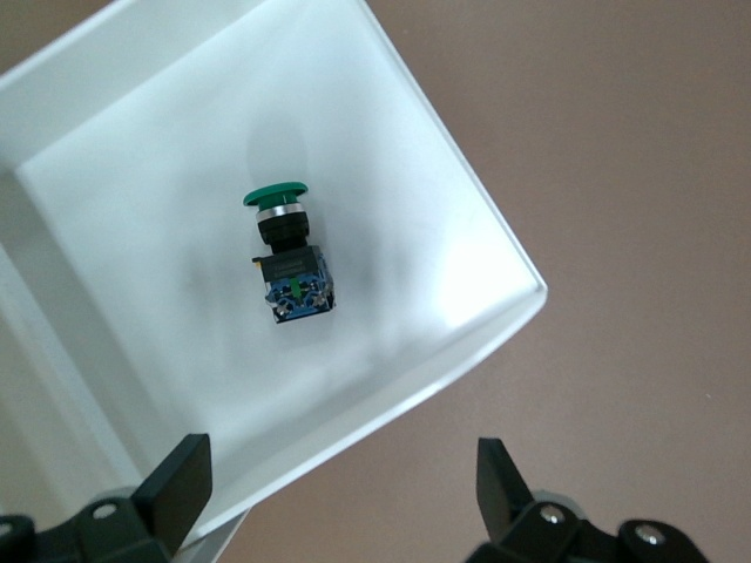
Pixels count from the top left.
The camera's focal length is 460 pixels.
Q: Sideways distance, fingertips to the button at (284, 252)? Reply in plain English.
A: The lateral move that lines the hand up with the button at (284, 252) is 43 mm left.
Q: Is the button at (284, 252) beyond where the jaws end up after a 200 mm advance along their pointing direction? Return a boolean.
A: False
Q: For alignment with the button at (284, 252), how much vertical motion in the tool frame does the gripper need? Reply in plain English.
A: In the tool frame, the up-or-down offset from the tool line to the button at (284, 252) is 65 mm up.
